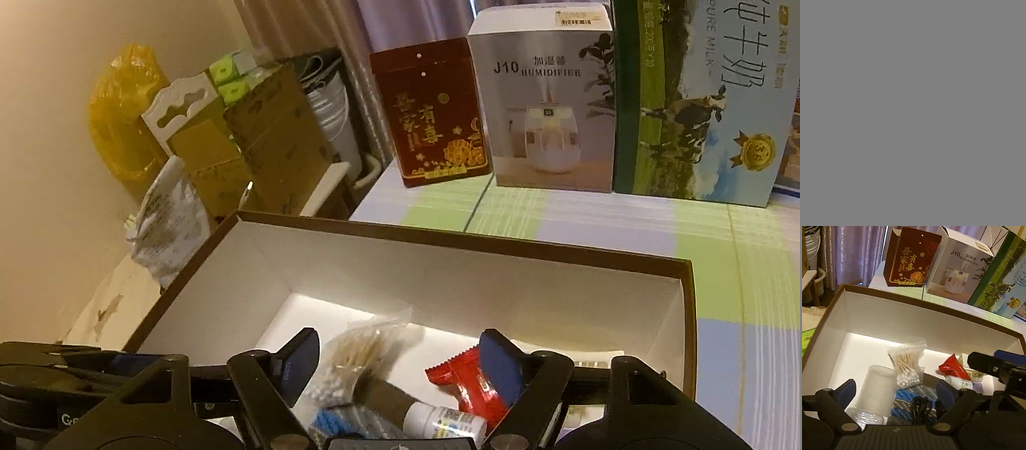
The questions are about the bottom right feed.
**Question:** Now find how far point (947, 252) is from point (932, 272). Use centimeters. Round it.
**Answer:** 8 cm.

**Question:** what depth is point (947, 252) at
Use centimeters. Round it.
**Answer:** 34 cm.

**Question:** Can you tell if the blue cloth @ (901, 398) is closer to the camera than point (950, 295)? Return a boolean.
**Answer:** True

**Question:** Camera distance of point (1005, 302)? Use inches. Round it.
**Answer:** 18 in.

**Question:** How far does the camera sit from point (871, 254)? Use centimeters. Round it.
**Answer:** 125 cm.

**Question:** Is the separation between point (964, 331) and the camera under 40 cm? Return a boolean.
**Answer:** True

